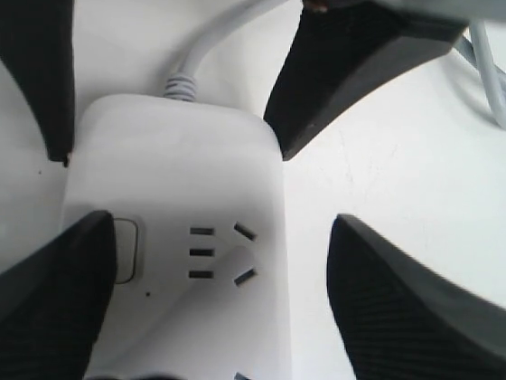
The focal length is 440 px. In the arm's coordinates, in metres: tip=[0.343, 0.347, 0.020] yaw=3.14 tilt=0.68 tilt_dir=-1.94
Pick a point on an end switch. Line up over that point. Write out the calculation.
End switch: pixel (128, 249)
Where the gripper would land: (204, 268)
Offset right in the picture: about -0.023 m
Offset up in the picture: about 0.005 m
Picture right, in the arm's axes = (cos(yaw), sin(yaw)) = (cos(3.14), sin(3.14)) = (-1.000, 0.002)
Picture up, in the arm's axes = (-sin(yaw), cos(yaw)) = (-0.002, -1.000)
Move = offset right * picture right + offset up * picture up = -0.023 * (-1.000, 0.002) + 0.005 * (-0.002, -1.000) = (0.023, -0.005) m
Goal = tip + move = (0.343, 0.347) + (0.023, -0.005) = (0.366, 0.342) m
Distance to move = sqrt(0.023^2 + (-0.005)^2) = 0.024 m
Lined up before the move (within 0.02 m)? 0.024 >= 0.02, so no
